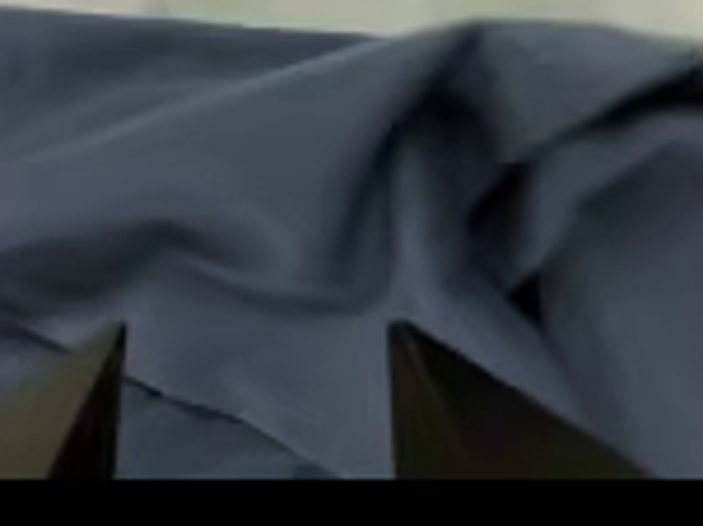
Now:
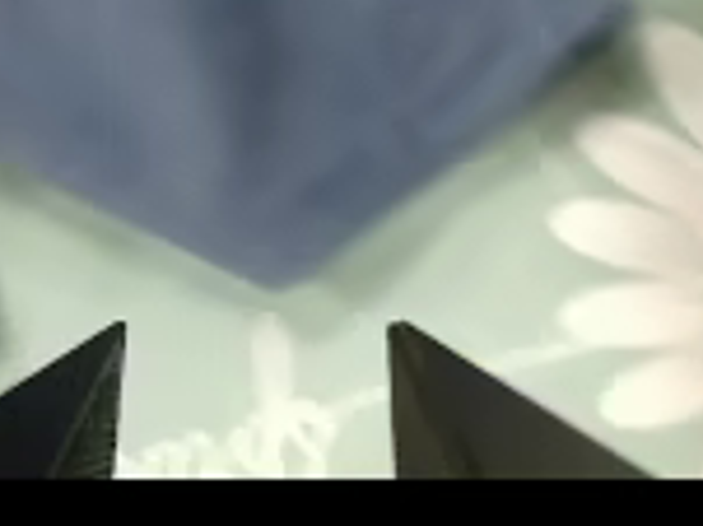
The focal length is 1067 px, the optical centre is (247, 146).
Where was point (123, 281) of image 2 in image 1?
out of view
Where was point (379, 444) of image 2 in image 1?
out of view
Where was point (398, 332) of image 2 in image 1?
on the gripper
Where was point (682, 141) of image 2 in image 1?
out of view
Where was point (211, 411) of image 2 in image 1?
out of view
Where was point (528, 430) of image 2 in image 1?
on the gripper
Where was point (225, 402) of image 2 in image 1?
out of view
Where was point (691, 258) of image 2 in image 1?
out of view
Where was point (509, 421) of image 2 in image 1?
on the gripper
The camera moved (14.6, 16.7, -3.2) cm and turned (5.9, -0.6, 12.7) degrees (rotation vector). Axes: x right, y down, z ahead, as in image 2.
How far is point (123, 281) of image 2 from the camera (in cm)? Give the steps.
Same point in image 1: out of view, so can't triangulate
Estimated depth: about 30.0 cm
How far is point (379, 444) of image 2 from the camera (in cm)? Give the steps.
Same point in image 1: out of view, so can't triangulate
Estimated depth: about 26.5 cm
